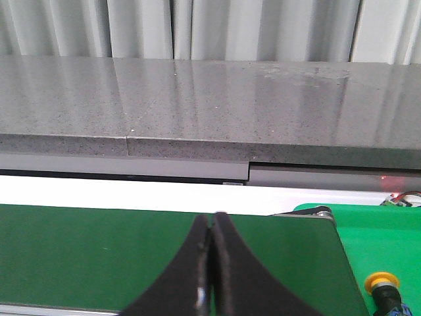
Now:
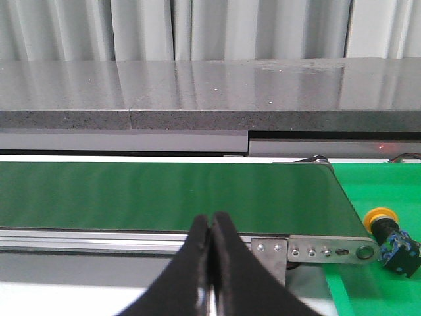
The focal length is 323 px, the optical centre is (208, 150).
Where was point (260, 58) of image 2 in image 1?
[262, 60]
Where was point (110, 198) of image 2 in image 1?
[105, 263]
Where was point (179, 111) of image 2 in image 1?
[178, 140]
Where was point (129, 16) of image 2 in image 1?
[126, 11]
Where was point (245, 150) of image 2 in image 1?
[245, 178]
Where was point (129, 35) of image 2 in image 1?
[126, 31]
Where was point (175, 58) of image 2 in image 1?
[175, 57]
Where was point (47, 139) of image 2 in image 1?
[41, 161]
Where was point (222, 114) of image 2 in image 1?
[223, 144]
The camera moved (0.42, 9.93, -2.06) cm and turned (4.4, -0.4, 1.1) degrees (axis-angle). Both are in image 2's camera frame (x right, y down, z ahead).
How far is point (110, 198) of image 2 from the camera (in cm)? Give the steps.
Match in image 1: (105, 263)
Lens distortion: small
With the camera's turn undone = (105, 263) rotated by (-4.4, 0.4, -1.1) degrees = (107, 293)
Parallax in y = 293 - 198 = 95 px
Pixels from centre = 293 - 150 = 143 px
Depth = (focal length * move down - pixels from centre * move ahead) / parallax = (323 * 9.93 - 143 * (-2.06)) / 95 = (3207.39 - (-294.58)) / 95 = 3501.97 / 95 = 36.9 cm
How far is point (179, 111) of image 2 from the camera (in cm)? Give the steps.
Match in image 1: (178, 140)
Lens distortion: small
With the camera's turn undone = (178, 140) rotated by (-4.4, 0.4, -1.1) degrees = (180, 165)
Parallax in y = 165 - 111 = 54 px
Pixels from centre = 165 - 150 = 15 px
Depth = (focal length * move down - pixels from centre * move ahead) / parallax = (323 * 9.93 - 15 * (-2.06)) / 54 = (3207.39 - (-30.9)) / 54 = 3238.29 / 54 = 60.0 cm
